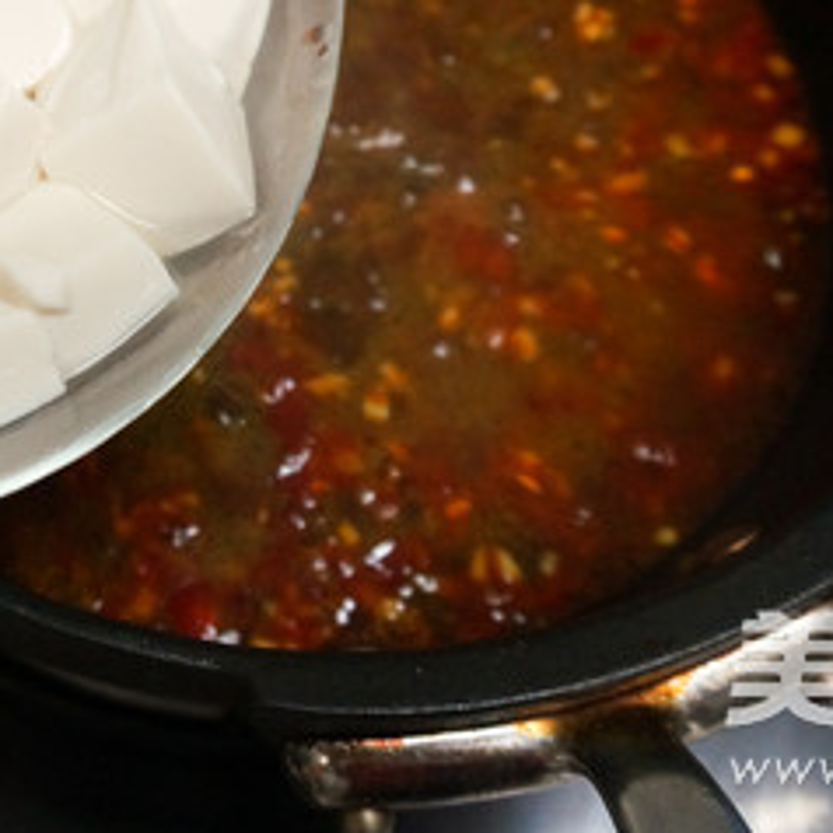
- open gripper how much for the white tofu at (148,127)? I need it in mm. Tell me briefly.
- About 33 millimetres across.
